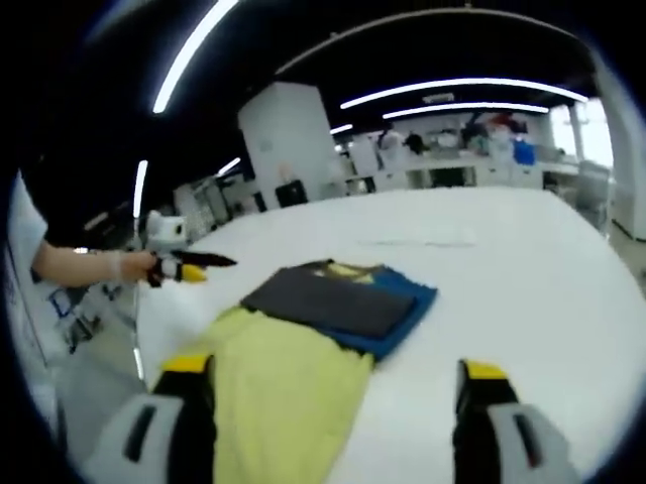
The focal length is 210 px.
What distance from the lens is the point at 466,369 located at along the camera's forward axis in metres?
0.080

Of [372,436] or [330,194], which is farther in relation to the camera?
[330,194]

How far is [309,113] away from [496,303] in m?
3.495

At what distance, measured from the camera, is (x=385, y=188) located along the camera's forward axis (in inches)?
89.92

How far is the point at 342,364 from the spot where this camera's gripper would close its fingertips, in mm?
113

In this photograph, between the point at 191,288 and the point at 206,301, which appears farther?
the point at 191,288

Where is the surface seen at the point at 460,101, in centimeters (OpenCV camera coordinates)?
(343.2, -430.9, 367.7)

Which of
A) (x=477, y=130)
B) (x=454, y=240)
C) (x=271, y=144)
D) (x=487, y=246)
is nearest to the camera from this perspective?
(x=487, y=246)

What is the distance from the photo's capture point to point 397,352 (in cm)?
22.2

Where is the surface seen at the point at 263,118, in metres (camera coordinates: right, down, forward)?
(-1.037, -2.146, 2.527)

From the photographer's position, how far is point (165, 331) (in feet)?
1.242

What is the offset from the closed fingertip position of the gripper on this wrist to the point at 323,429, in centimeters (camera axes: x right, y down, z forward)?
(-2.0, 10.1, 2.4)

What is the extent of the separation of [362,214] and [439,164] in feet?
6.175

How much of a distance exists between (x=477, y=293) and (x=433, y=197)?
640 millimetres

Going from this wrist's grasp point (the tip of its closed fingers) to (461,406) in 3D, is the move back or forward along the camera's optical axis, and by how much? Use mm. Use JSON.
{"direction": "back", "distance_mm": 66}

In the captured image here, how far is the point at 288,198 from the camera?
272.6cm

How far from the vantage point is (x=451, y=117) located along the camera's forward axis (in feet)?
13.400

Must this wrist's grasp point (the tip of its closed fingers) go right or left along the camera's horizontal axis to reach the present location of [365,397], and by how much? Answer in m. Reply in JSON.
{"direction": "right", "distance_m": 0.022}

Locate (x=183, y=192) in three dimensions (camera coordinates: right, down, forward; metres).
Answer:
(-4.078, -1.885, 4.484)

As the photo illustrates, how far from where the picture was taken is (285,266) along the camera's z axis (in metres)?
0.519

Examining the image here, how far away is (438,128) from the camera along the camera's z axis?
440.1 cm

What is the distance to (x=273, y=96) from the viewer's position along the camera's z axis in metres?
2.296

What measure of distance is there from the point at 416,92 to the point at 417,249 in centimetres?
590.1

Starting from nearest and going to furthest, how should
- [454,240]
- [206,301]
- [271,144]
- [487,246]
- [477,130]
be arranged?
1. [487,246]
2. [454,240]
3. [206,301]
4. [271,144]
5. [477,130]

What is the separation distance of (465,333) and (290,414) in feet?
0.718

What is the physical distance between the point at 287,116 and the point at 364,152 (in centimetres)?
132.0

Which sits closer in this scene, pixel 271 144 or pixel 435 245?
pixel 435 245
